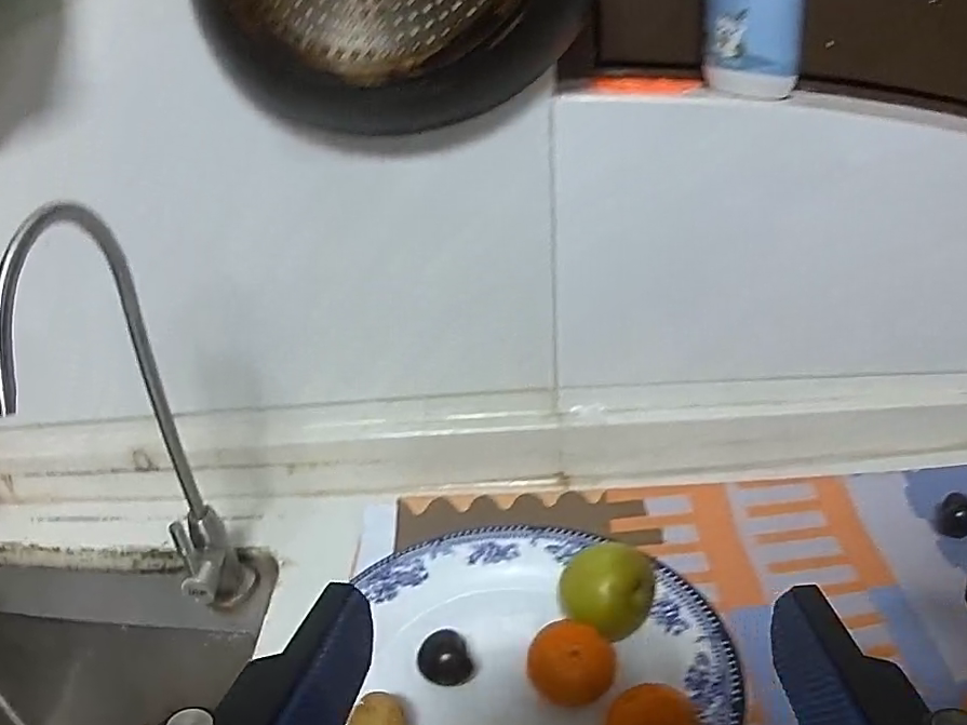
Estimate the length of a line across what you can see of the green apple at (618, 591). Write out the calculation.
Physical size ≈ 4.8 cm
Edges: (567, 563), (650, 609)
Size in pixels = √((650 − 567)² + (609 − 563)²) = 95 px
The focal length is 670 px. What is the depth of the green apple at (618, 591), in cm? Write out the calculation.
Depth = focal length × physical size / size in pixels = 670 × 4.8 / 95 = 33.9 cm
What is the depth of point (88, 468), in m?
0.413
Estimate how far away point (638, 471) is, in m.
0.455
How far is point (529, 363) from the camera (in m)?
0.424
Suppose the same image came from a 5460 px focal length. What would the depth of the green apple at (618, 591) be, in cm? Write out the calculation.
Depth = focal length × physical size / size in pixels = 5460 × 4.8 / 95 = 275.9 cm
